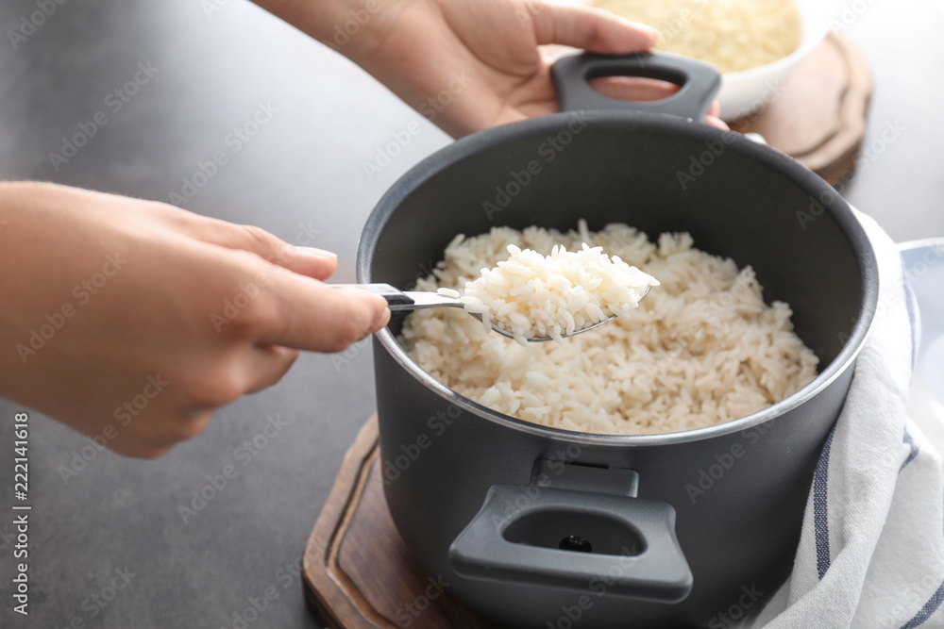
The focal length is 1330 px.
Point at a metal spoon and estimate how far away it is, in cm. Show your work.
Position in the image: (442, 301)
Opposite edges: (331, 287), (615, 318)
Size in pixels = √((615 - 331)² + (318 - 287)²) = 286 px
Physical size ≈ 11.2 cm
Depth = focal length · physical size / size in pixels = 1330 · 11.2 / 286 = 52.1 cm
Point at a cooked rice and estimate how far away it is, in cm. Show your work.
Position in the image: (624, 356)
Opposite edges: (403, 331), (811, 351)
Size in pixels = √((811 - 403)² + (351 - 331)²) = 408 px
Physical size ≈ 19.2 cm
Depth = focal length · physical size / size in pixels = 1330 · 19.2 / 408 = 62.6 cm
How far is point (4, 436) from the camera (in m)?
0.696
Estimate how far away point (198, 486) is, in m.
0.673
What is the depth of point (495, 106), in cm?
72.5
